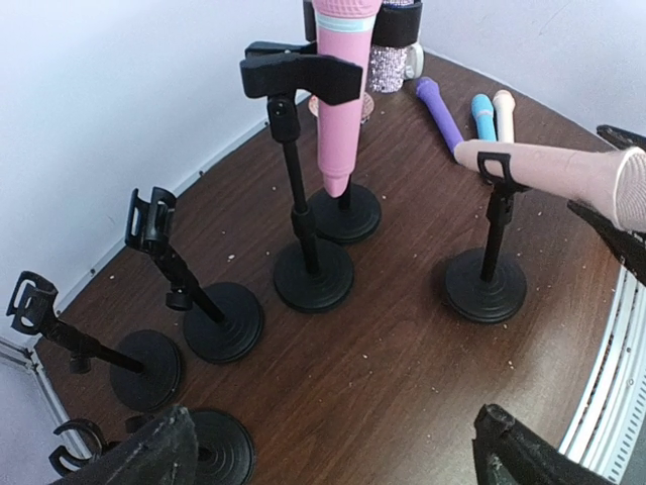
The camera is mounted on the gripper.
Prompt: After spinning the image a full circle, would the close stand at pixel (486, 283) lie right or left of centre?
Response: right

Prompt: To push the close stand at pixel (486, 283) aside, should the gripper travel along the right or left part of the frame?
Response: right

